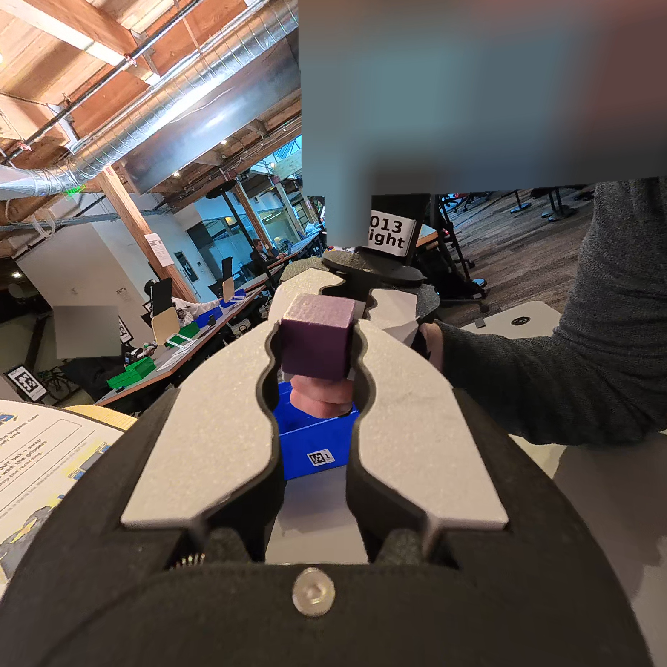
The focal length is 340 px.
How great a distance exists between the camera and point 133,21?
132.75 inches

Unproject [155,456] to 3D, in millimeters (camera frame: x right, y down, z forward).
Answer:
(-38, 27, 70)

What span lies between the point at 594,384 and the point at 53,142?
17.065 ft

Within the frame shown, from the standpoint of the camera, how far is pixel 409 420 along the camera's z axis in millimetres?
82

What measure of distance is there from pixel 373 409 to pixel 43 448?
0.447m

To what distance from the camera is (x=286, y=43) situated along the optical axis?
12.213 ft

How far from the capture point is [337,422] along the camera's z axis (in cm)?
52.7

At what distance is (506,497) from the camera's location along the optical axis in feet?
0.215

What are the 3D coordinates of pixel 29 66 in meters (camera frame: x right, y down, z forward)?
(-2.773, -2.393, 3.155)

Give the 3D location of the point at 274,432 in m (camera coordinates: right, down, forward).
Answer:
(-0.014, 0.024, 0.077)

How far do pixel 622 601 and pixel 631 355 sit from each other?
1.247ft

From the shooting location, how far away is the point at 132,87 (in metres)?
3.741

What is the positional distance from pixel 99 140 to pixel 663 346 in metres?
4.726

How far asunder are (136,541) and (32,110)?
5157mm

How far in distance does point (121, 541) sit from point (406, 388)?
0.070 m

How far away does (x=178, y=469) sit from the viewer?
0.067 metres

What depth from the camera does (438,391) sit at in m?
0.092

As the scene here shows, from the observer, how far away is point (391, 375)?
97mm
